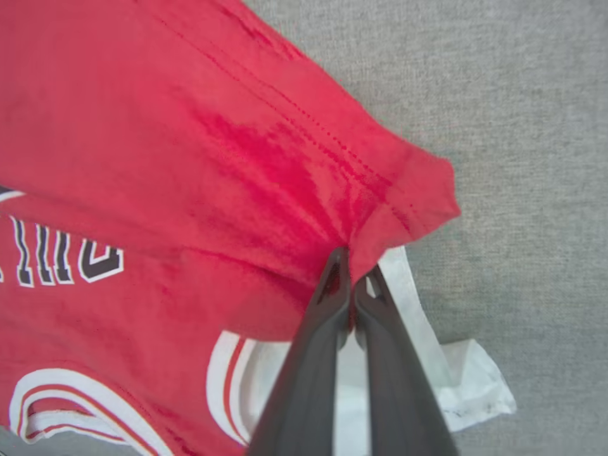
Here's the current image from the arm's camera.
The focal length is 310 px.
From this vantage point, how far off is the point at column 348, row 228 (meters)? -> Maybe 0.113 m.
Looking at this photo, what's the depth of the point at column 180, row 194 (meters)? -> 0.135 m from the camera.
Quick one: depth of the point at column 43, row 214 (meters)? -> Somewhere near 0.157 m.
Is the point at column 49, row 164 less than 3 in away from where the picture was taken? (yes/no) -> no
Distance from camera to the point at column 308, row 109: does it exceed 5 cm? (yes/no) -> yes
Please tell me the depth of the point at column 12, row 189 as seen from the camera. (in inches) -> Maybe 6.2 in.
